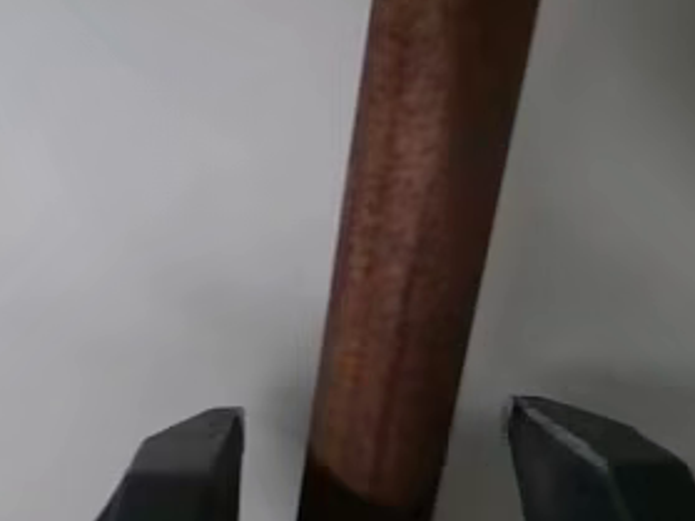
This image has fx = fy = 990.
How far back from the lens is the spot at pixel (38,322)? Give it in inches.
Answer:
4.6 inches
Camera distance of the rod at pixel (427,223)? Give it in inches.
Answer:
3.1 inches
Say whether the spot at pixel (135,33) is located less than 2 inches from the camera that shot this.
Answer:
no
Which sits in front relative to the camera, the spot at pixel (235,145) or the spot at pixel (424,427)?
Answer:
the spot at pixel (424,427)
